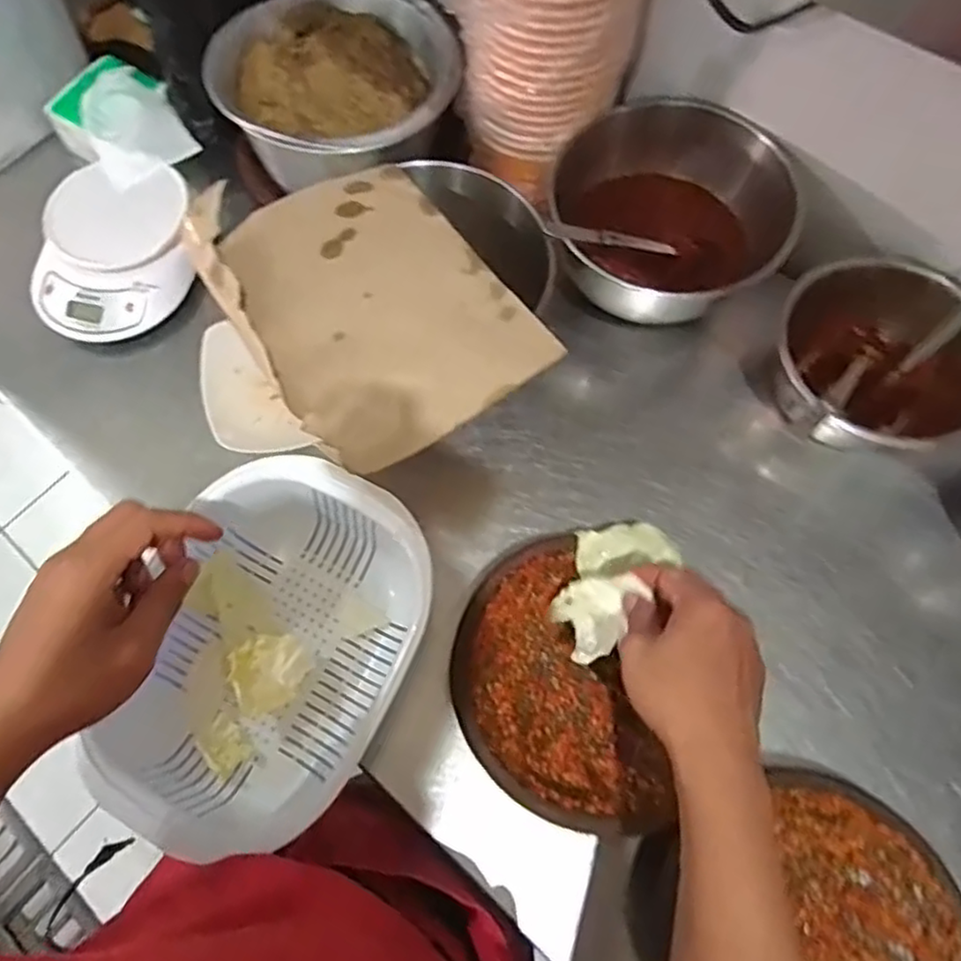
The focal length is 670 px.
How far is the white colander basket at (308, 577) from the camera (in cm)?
49.0
